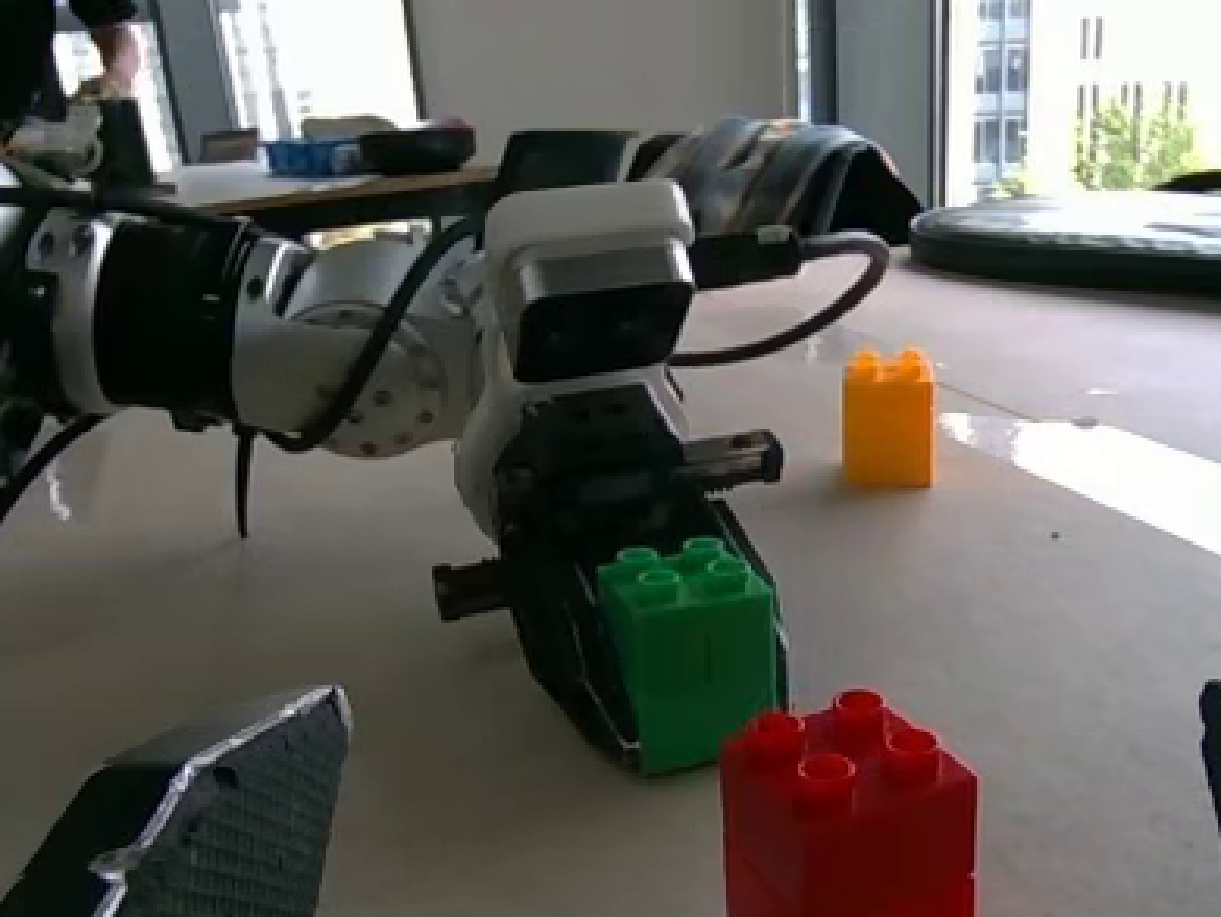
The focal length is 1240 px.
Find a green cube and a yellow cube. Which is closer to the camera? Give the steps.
Green cube: pixel (696, 611), depth ≈ 25.4 cm
Yellow cube: pixel (890, 392), depth ≈ 41.3 cm
Depths: 25.4 < 41.3
Closer: green cube
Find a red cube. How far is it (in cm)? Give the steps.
Position in the image: (850, 802)
Endpoints: (728, 860), (972, 850)
Size in the image = √((972 - 728)² + (860 - 850)²) = 244 px
True size ≈ 4.0 cm
Depth = focal length · true size / size in the image = 1240 · 4.0 / 244 = 20.3 cm
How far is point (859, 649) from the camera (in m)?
0.316
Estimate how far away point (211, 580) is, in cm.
38.3
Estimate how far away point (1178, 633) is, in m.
0.309
